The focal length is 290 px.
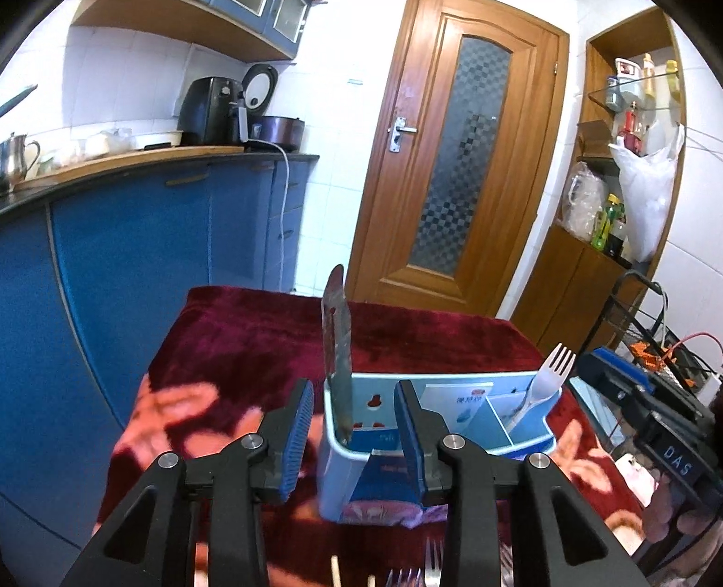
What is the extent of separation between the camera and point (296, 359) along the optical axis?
1.055ft

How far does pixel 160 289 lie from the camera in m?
0.58

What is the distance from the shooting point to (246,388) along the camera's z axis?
0.27m

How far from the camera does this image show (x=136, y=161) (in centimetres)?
37.6

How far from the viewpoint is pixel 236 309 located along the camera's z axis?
0.38 metres

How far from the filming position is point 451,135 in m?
1.16

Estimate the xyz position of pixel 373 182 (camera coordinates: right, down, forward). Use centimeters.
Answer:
(5.9, -54.0, 132.2)

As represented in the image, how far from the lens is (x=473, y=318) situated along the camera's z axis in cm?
50.8

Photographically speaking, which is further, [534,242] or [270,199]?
[534,242]

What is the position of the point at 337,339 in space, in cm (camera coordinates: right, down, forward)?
(-1.3, 2.4, 15.1)

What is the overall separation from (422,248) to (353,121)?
733 mm

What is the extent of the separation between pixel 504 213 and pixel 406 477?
1425 millimetres

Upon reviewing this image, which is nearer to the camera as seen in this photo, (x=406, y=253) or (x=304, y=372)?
(x=304, y=372)

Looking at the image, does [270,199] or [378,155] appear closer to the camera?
[270,199]

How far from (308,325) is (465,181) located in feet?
3.90

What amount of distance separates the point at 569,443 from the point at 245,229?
1046mm

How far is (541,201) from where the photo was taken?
3.928 ft

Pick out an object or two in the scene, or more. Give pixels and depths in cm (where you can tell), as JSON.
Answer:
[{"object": "metal knife", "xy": [337, 348], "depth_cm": 15.2}, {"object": "white plastic fork", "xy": [547, 383], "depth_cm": 20.1}, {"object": "light blue utensil caddy", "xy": [526, 448], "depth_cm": 12.8}, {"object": "red flowered blanket", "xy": [251, 348], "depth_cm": 32.0}, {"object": "wire rack", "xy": [651, 320]}, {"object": "wooden door", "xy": [456, 157], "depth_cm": 120.3}]
